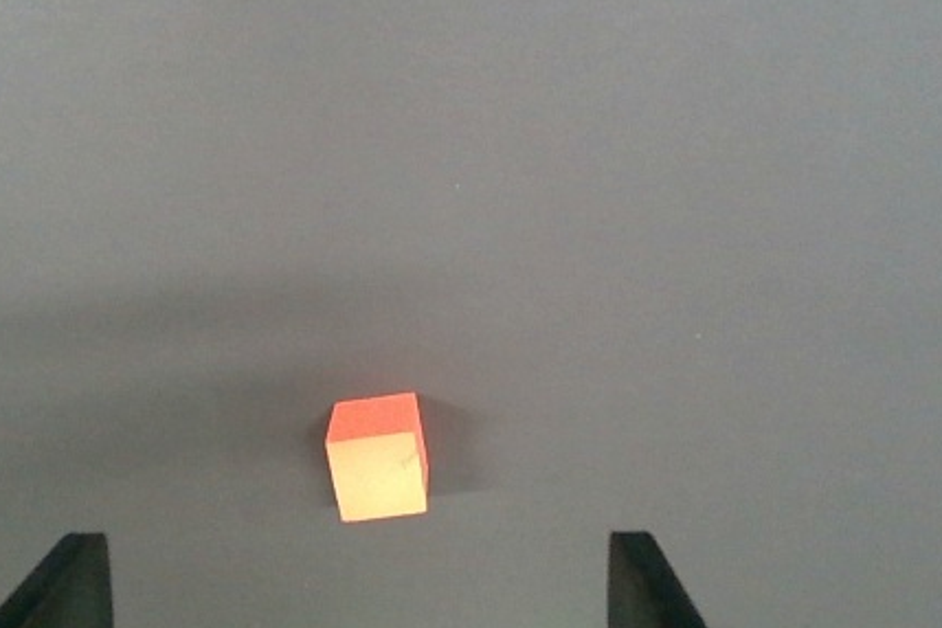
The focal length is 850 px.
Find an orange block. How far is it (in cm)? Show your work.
Position in the image: (376, 446)
Edges: (369, 397), (384, 517)
Size in the image = √((384 - 369)² + (517 - 397)²) = 121 px
Actual size ≈ 8.3 cm
Distance from the camera = focal length × actual size / size in the image = 850 × 8.3 / 121 = 58.3 cm
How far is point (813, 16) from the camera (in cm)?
53.3
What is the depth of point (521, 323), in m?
0.599
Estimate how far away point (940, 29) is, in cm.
53.3
